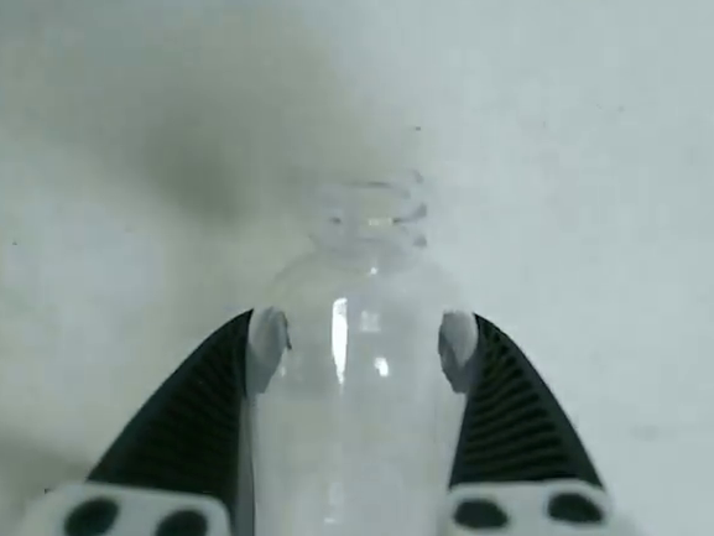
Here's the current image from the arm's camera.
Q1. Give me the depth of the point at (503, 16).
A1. 11.4 cm

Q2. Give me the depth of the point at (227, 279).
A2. 15.8 cm

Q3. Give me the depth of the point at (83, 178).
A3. 14.8 cm

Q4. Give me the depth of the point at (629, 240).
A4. 13.5 cm

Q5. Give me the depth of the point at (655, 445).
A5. 16.6 cm

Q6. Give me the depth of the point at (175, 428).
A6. 9.5 cm

